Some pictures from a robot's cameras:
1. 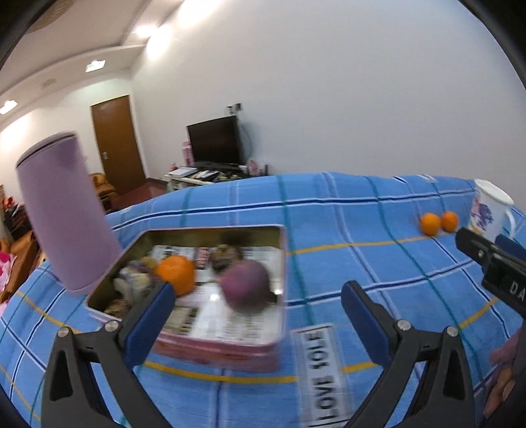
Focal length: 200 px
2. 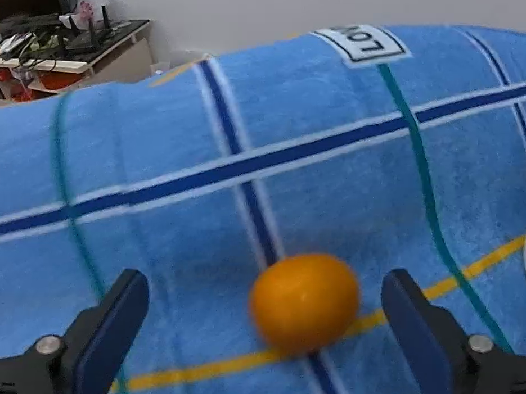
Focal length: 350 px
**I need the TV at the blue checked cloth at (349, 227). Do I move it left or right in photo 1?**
right

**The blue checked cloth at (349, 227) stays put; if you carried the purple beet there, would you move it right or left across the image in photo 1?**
right

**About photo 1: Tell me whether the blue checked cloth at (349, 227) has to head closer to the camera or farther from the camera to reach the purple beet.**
closer

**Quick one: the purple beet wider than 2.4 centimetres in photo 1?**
yes

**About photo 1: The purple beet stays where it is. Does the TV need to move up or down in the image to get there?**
down

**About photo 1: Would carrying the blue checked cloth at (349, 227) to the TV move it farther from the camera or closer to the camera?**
farther

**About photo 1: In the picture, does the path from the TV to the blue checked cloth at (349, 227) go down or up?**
down

